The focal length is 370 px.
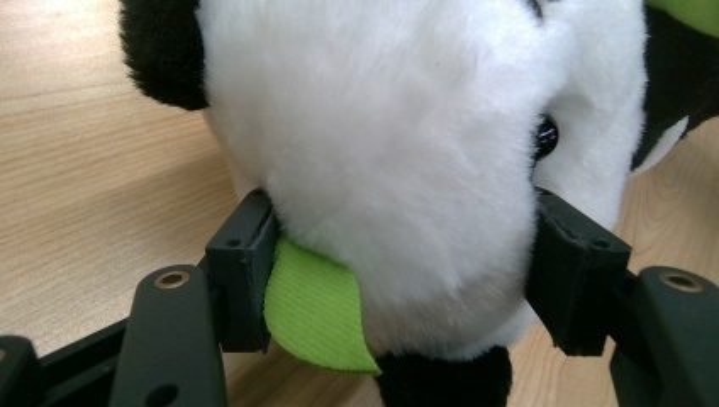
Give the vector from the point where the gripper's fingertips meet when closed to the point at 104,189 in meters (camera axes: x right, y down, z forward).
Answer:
(-0.095, -0.012, 0.009)

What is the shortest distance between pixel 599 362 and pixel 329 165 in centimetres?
15.9

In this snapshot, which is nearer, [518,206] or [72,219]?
[518,206]

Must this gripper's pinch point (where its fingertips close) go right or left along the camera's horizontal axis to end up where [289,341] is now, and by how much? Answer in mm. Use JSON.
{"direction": "left", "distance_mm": 24}

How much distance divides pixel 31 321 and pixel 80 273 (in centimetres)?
1.6

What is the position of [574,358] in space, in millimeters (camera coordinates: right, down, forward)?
(93, 67, 158)

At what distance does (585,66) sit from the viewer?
8.8 centimetres

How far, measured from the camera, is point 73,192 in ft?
0.39

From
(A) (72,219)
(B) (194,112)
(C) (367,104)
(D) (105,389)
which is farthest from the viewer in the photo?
(B) (194,112)

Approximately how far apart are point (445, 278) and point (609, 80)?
0.06 m

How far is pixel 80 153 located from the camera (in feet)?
0.41

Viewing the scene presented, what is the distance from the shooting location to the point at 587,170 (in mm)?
101

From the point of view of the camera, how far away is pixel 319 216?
3.62 inches

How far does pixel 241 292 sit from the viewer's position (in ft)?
0.23

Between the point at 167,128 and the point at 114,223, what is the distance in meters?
0.04

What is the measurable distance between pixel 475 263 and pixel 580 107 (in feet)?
0.16

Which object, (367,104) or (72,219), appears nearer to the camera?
(367,104)

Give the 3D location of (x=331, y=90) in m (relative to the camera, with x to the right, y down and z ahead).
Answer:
(-0.006, -0.025, 0.080)

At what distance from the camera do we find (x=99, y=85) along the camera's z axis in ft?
0.46

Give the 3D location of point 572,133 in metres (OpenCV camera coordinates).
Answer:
(0.056, -0.019, 0.097)

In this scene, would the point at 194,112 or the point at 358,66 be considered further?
the point at 194,112

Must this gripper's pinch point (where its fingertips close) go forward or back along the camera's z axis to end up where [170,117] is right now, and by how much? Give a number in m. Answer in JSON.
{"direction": "forward", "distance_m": 0.032}

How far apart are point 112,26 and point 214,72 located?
4.14 inches

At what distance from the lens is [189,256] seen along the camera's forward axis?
121 millimetres

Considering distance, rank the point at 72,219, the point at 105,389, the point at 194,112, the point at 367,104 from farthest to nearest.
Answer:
1. the point at 194,112
2. the point at 72,219
3. the point at 367,104
4. the point at 105,389

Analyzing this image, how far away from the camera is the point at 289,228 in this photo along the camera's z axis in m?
0.09

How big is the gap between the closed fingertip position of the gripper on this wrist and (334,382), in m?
0.05
